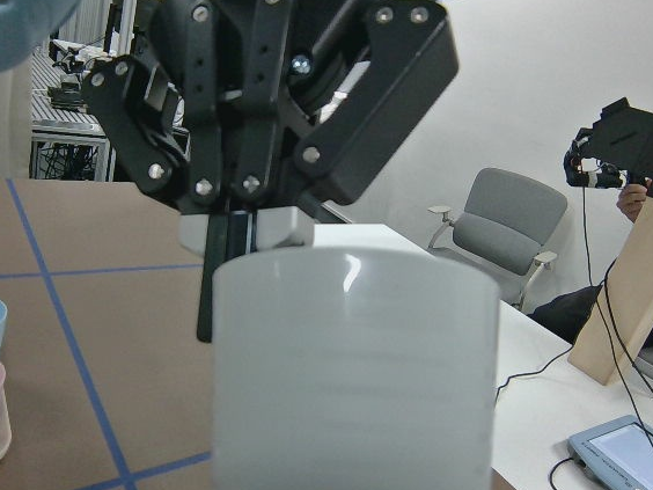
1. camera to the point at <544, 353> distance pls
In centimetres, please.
around 121.3 centimetres
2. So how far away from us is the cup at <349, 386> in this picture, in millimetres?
around 112 millimetres
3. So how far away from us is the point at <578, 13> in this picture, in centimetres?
around 240.3 centimetres
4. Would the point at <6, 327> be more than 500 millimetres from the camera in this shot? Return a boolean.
true
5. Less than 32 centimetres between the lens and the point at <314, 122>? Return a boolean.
true
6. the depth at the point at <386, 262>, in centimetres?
around 11.5 centimetres
